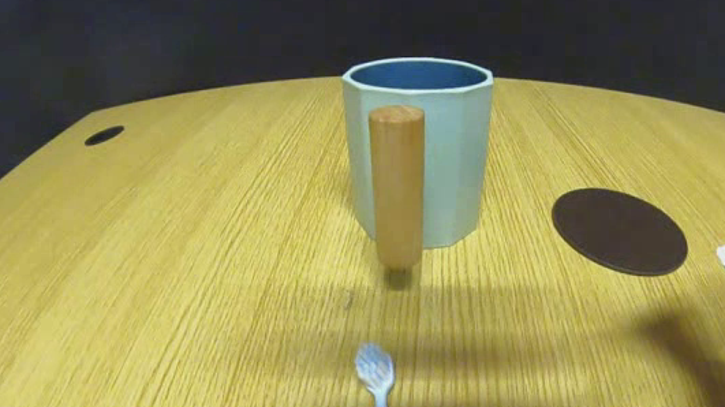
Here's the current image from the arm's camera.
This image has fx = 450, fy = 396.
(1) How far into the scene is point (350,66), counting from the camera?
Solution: about 55.9 cm
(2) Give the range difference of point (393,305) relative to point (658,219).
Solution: about -4.6 cm
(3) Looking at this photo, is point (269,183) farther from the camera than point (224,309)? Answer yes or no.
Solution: yes
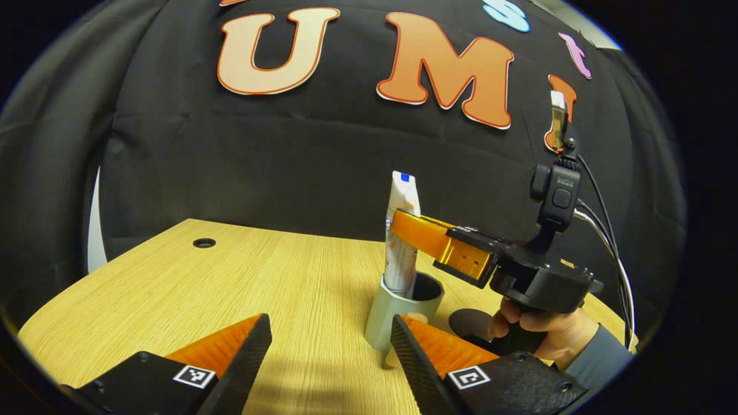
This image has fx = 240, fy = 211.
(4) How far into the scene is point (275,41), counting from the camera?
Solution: about 41.8 cm
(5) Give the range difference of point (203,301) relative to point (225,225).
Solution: about -31.1 cm
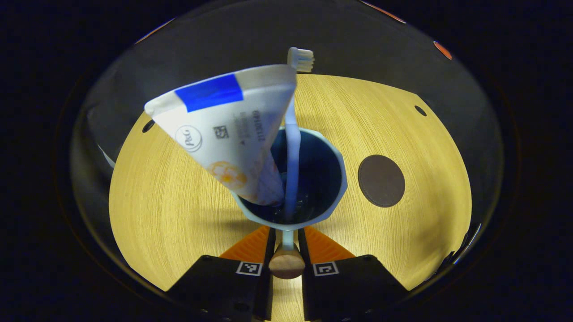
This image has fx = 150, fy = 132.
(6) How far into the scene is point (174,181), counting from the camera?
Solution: about 20.4 cm
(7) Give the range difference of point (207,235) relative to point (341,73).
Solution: about -14.3 cm
